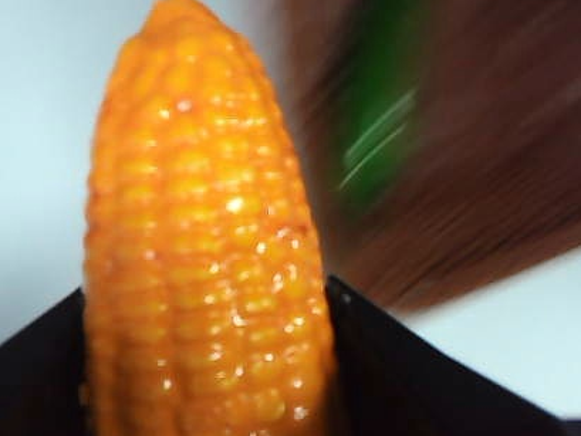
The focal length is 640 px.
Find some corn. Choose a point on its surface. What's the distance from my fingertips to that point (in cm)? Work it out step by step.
Where the fingertips would meet: pixel (213, 300), depth ≈ 13.3 cm
Corn: pixel (210, 374), depth ≈ 9.5 cm
Ahead = object depth - fingertip depth = 9.5 - 13.3 = -3.8 cm
Right of the fingertips ≈ 0.0 cm
Down from the fingertips ≈ 0.3 cm
Total distance = √(ahead² + right² + down²) = √((-3.8)² + 0.0² + 0.3²) = 3.8 cm
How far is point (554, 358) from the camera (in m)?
0.362
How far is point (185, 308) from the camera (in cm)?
9.8
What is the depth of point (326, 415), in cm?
10.1
